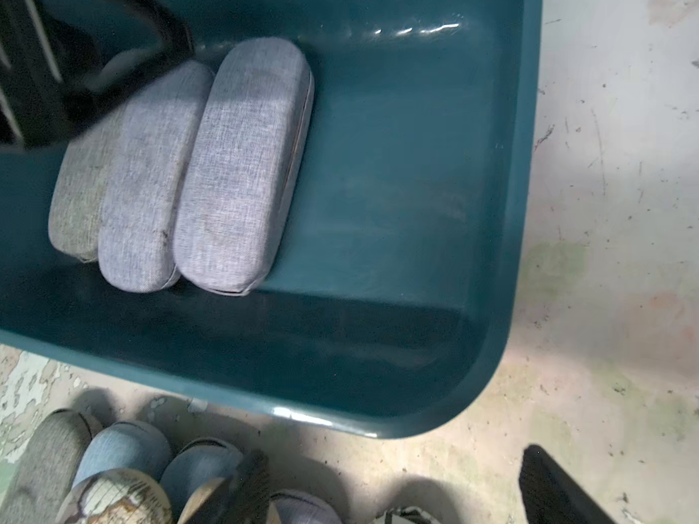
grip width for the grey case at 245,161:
0.067 meters.
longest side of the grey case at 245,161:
0.157 meters.
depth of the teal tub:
0.207 meters.
